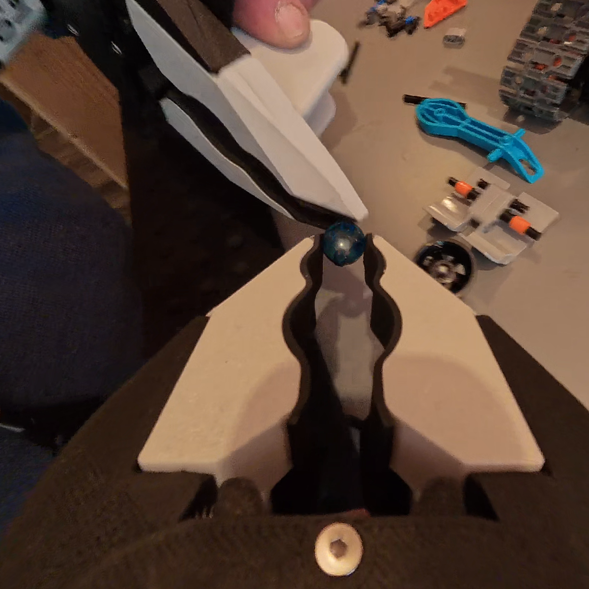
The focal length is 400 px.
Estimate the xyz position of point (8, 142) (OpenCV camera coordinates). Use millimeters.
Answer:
(-164, -91, 254)

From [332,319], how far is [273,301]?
0.132 metres

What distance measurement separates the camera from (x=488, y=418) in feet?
0.221

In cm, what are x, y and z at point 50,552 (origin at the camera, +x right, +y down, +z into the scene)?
(-3.1, 3.4, 5.9)

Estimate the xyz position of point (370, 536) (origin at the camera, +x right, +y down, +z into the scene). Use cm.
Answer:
(1.0, 3.1, 5.1)

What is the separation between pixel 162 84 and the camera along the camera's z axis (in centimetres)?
17.2

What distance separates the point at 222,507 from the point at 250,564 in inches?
0.44

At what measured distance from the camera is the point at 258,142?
5.24 inches

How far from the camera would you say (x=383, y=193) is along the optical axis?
25.1cm

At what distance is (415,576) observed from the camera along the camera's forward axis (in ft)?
0.155

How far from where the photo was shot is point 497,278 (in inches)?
7.88

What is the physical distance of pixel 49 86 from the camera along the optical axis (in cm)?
75.8

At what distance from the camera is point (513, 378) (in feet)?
0.242

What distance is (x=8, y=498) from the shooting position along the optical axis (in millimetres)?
213
